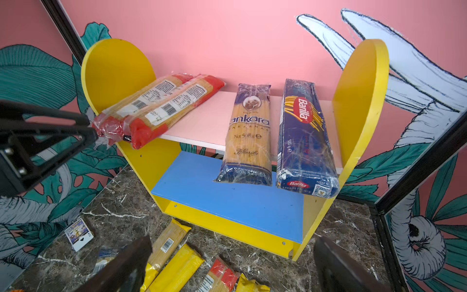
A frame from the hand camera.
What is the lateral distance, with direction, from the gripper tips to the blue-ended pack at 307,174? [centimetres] right 9.1 cm
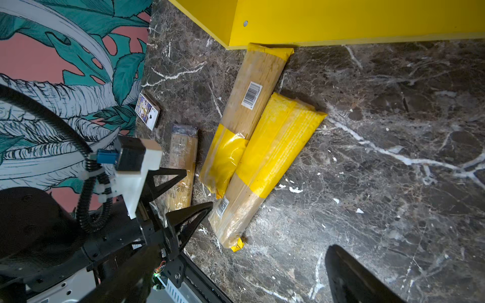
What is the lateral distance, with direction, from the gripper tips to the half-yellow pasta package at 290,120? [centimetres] right 7.2 cm
